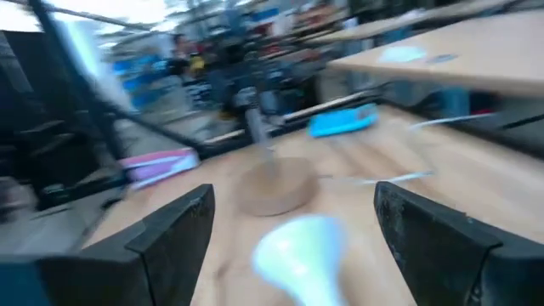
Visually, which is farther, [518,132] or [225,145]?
[225,145]

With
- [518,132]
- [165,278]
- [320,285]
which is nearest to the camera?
[165,278]

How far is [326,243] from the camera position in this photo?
248 millimetres

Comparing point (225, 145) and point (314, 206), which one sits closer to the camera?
point (314, 206)

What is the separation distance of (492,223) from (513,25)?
35.54 inches

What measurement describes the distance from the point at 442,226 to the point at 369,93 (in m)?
0.79

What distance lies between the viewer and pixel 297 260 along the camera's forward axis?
0.24 meters

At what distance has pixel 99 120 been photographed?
703 mm

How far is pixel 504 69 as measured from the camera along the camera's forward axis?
0.53 meters

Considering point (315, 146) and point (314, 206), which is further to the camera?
point (315, 146)

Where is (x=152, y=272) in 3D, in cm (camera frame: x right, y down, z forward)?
(-2.7, 2.8, 6.3)

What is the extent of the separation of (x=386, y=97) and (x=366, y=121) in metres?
0.18

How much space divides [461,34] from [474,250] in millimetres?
1242

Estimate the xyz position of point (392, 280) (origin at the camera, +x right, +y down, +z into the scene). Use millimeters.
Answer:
(120, 127, 268)

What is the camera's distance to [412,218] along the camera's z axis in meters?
0.08

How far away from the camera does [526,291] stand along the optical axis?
0.05 m

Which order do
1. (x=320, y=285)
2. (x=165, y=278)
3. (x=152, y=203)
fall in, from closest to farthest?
(x=165, y=278) < (x=320, y=285) < (x=152, y=203)

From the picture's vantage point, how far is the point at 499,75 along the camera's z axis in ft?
1.64

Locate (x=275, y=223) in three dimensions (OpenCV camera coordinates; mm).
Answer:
(7, 105, 404)

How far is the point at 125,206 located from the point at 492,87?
2.605 ft

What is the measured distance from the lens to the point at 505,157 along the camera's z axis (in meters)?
0.39

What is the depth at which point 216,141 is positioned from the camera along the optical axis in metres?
0.81

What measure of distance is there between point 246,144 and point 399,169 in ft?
1.42
